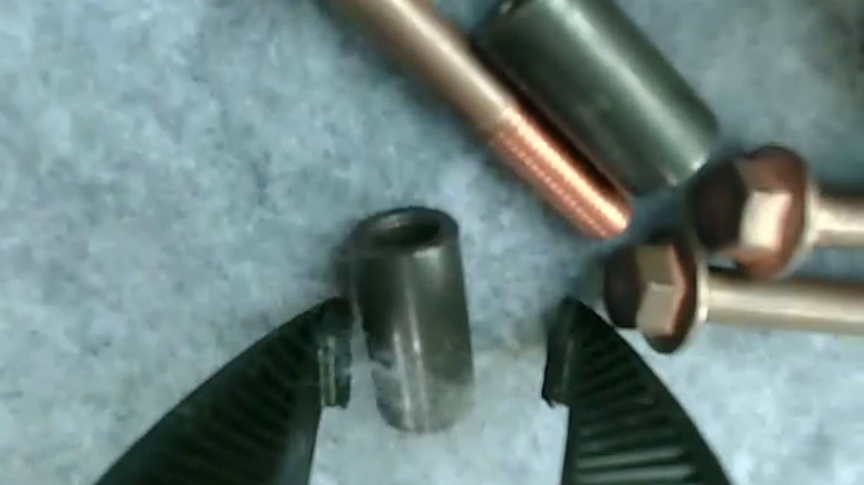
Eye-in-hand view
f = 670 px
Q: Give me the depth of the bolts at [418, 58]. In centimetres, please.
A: The depth is 9.6 centimetres.
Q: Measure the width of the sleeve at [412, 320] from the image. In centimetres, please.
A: 1.8 centimetres wide.
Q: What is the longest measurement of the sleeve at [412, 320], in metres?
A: Estimated 0.038 metres.
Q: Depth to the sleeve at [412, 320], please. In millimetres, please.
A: Estimated at 107 millimetres.
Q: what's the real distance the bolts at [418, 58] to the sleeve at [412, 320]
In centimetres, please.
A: Around 4.1 centimetres.
